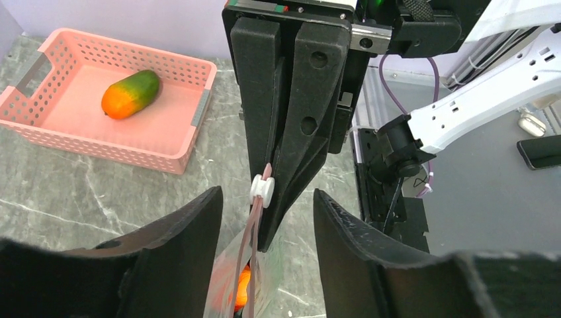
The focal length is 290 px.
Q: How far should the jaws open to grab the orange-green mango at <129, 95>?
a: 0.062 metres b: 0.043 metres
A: a
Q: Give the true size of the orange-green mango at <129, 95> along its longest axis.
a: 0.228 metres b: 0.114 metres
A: b
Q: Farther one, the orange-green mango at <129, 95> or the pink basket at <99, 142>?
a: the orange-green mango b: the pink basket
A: a
